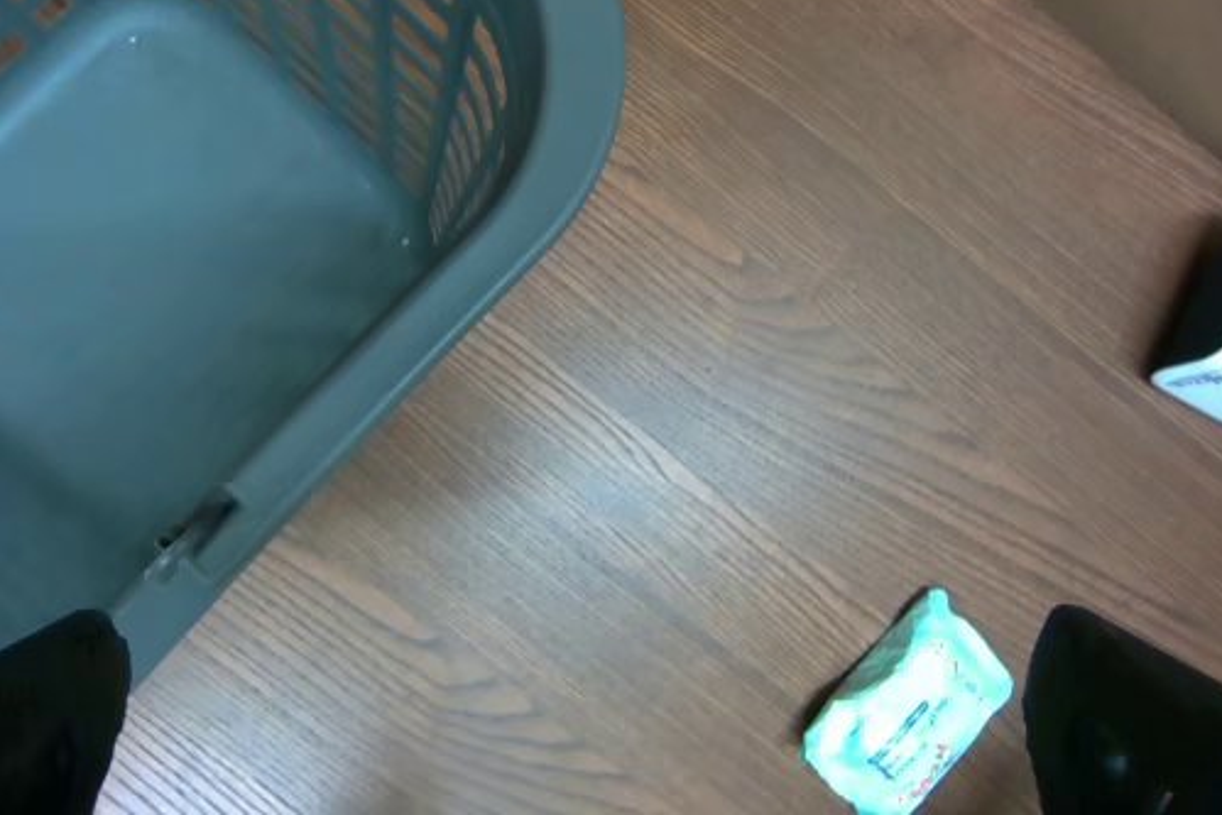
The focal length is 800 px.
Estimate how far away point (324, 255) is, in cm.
44.6
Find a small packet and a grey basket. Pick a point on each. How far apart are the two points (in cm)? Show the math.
Small packet: at (907, 713), depth ~ 44.8 cm
Grey basket: at (172, 167), depth ~ 43.9 cm
Offset in the image plane ~ 51.4 cm
Depth offset = 44.8 - 43.9 = 0.9 cm
Straight-line distance = sqrt(offset in the image plane**2 + depth offset**2) = sqrt(51.4**2 + 0.9**2) = 51.4 cm
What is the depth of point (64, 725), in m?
0.084
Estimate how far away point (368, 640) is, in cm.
44.3
